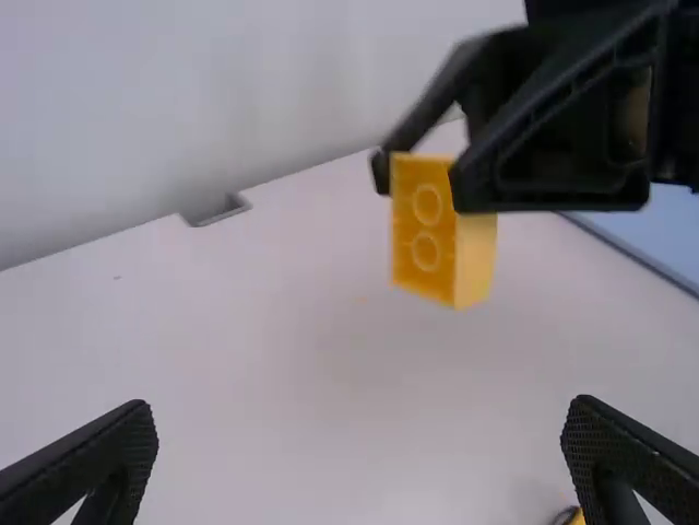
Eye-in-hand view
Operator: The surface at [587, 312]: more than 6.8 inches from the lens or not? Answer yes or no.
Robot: yes
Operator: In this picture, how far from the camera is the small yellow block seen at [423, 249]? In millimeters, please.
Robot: 141 millimeters
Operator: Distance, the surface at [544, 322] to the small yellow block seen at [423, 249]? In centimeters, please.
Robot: 30.3 centimeters
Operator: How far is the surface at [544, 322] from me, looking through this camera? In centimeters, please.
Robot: 39.6 centimeters
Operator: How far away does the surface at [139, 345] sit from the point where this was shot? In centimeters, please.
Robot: 30.5 centimeters
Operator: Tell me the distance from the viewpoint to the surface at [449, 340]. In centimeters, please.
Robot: 35.9 centimeters
